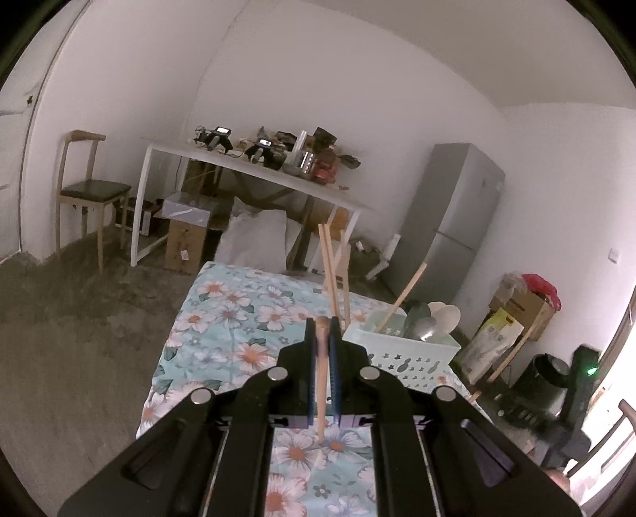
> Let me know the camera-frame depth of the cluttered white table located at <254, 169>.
1.04 m
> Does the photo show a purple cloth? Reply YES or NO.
NO
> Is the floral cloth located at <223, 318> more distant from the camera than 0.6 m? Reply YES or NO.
NO
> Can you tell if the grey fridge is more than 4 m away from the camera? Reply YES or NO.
NO
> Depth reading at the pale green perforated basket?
0.28 m
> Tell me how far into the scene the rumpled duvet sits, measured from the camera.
no rumpled duvet in this image
